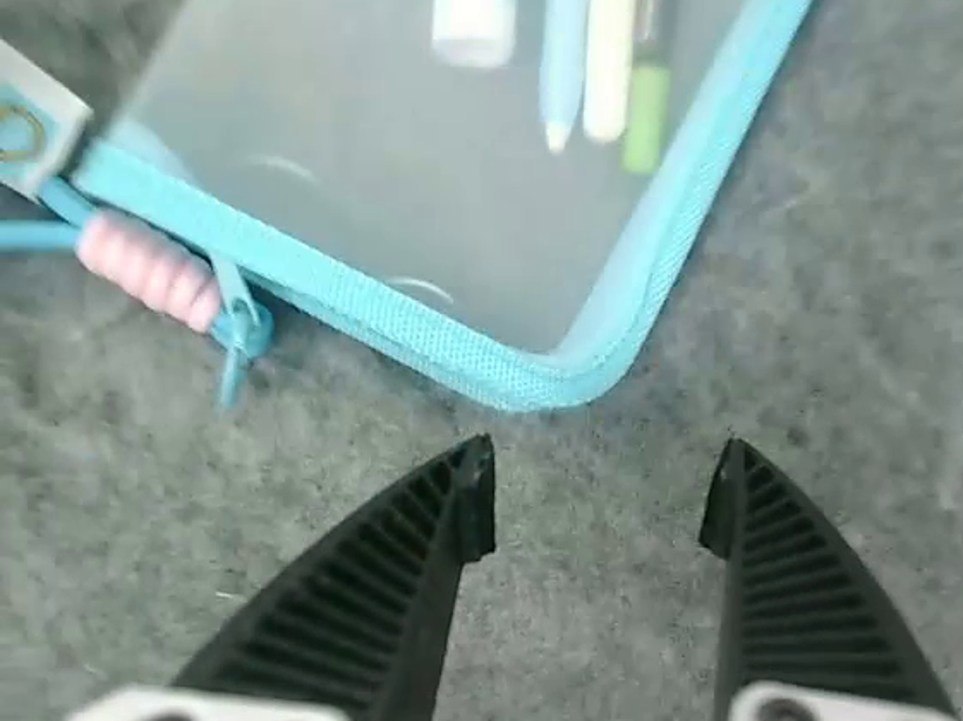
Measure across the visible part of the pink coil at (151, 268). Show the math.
Actual size ≈ 1.5 cm
Edges: (134, 298), (169, 239)
Apparent size = sqrt((169 - 134)^2 + (298 - 239)^2) = 69 px
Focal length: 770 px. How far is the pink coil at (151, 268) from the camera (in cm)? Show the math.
Distance = focal length * actual size / apparent size = 770 * 1.5 / 69 = 16.7 cm
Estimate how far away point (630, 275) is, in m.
0.185
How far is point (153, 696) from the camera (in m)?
0.073
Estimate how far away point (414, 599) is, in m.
0.096
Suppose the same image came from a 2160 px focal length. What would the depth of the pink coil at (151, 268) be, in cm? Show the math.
Distance = focal length * actual size / apparent size = 2160 * 1.5 / 69 = 47.0 cm
